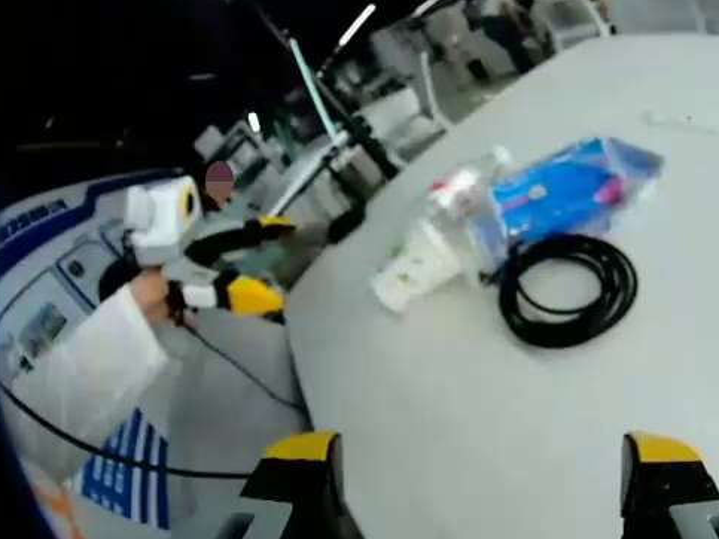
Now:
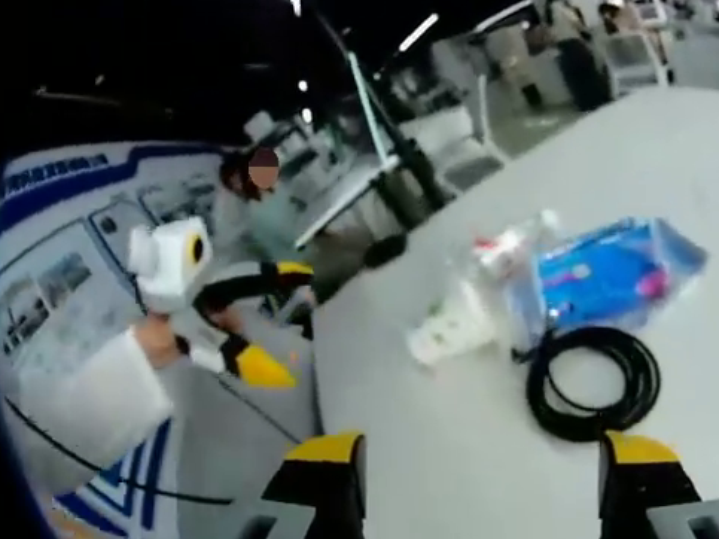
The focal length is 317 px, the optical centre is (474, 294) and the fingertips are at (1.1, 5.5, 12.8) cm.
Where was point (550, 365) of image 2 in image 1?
[520, 280]
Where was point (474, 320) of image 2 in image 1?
[438, 255]
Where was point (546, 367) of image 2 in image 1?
[516, 283]
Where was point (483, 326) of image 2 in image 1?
[447, 261]
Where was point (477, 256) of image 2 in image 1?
[434, 199]
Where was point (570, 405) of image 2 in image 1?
[546, 313]
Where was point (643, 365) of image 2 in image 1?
[617, 264]
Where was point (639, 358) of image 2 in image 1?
[611, 258]
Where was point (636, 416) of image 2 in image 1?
[617, 313]
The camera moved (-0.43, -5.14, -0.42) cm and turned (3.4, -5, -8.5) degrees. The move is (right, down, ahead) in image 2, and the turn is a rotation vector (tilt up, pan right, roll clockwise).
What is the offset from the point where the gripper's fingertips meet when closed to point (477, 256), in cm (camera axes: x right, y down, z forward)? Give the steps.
In image 1: (434, 199)
Lens distortion: too large to triangulate
Depth: about 37.4 cm
Right of the camera = (x - centre x) * depth / focal length = (477 - 474) * 37.4 / 317 = 0.4 cm
Down from the camera = (y - centre y) * depth / focal length = (256 - 294) * 37.4 / 317 = -4.5 cm
Offset = (right, down, depth) - fingertips = (0.4, -4.5, 37.4) - (1.1, 5.5, 12.8) = (-0.7, -10.0, 24.6) cm
Between the fingers? no
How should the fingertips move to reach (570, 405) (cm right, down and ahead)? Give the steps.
In image 1: (546, 313)
Lens distortion: too large to triangulate
Depth: about 23.3 cm
Right of the camera: about 7.6 cm
Down from the camera: about 8.9 cm
Offset = (right, down, depth) - fingertips = (7.6, 8.9, 23.3) - (1.1, 5.5, 12.8) = (6.5, 3.4, 10.5) cm
Between the fingers? no
